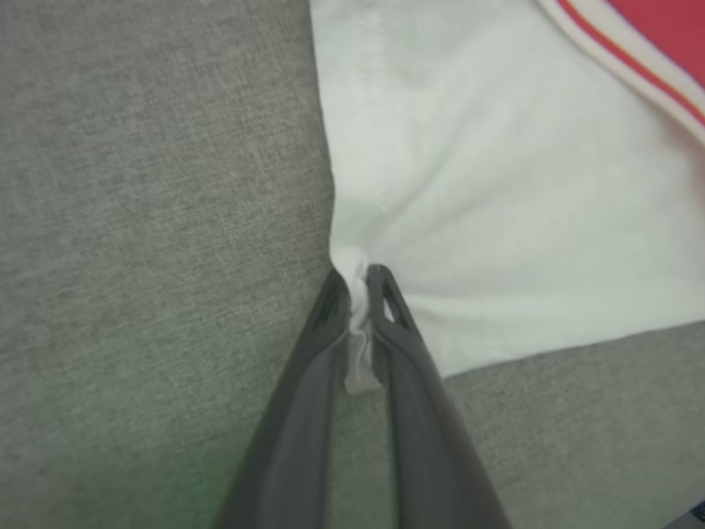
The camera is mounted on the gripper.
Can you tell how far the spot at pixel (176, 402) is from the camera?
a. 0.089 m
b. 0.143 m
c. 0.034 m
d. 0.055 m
a
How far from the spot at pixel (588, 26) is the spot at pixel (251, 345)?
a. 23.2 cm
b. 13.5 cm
b
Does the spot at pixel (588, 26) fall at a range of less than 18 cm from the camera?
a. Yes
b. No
a
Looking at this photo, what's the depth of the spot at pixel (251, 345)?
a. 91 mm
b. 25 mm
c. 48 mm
a
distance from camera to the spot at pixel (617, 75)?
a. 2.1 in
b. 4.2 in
b
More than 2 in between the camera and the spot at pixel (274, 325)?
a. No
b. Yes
b
